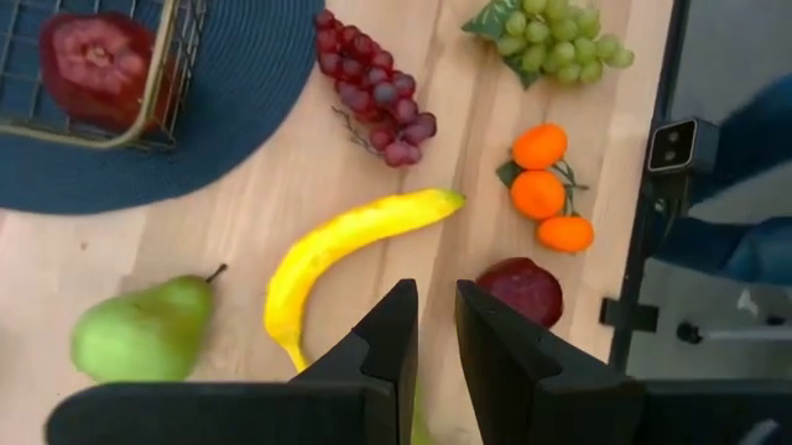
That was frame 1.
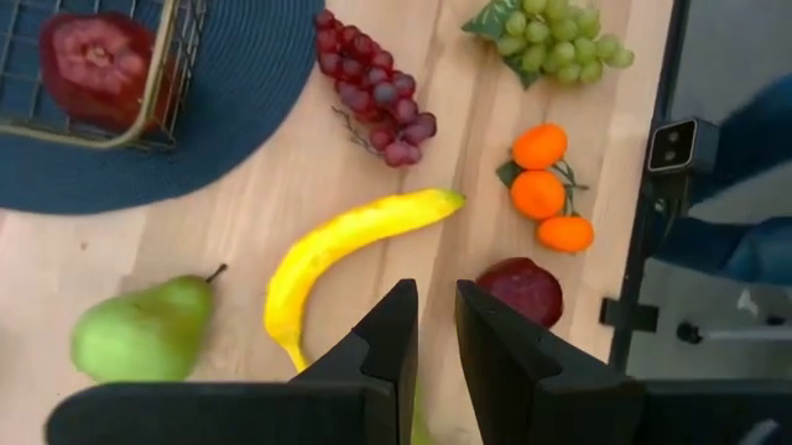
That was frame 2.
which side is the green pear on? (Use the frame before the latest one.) left
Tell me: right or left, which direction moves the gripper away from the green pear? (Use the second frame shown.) right
